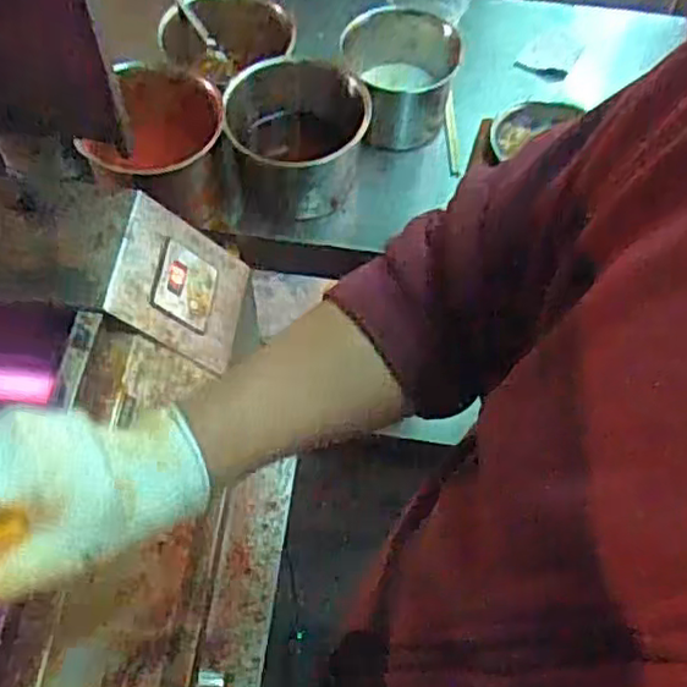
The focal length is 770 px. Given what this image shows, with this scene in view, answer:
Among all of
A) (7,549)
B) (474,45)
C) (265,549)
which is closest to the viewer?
(7,549)

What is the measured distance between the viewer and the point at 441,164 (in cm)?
91.6

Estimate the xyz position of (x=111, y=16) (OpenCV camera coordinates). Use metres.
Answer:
(-0.336, -0.459, 1.165)

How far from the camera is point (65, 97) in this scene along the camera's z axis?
645 mm

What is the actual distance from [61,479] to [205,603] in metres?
0.380

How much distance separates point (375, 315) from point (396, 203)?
0.480 meters

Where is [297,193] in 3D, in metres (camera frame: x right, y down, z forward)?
(-0.052, -0.156, 0.856)

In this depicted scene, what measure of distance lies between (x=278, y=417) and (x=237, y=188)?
0.449 meters

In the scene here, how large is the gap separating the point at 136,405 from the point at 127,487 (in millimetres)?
249

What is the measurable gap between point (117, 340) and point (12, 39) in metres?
0.234

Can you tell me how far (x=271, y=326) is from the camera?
56.66 inches

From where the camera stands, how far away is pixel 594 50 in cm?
103.2

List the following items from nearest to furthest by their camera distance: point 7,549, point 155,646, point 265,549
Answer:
point 7,549 → point 155,646 → point 265,549

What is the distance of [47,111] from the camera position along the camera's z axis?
2.148 ft

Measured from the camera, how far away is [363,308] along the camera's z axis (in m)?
0.444

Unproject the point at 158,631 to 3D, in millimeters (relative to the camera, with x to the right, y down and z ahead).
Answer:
(-145, 224, 569)

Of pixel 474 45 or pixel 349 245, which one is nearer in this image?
pixel 349 245

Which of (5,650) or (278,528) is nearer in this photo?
(5,650)

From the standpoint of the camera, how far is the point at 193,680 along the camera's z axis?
63.2 cm

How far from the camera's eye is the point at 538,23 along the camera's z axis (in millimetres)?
1019

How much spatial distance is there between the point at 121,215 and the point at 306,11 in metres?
0.534

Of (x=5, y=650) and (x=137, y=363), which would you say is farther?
(x=137, y=363)

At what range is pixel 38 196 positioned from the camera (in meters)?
0.658
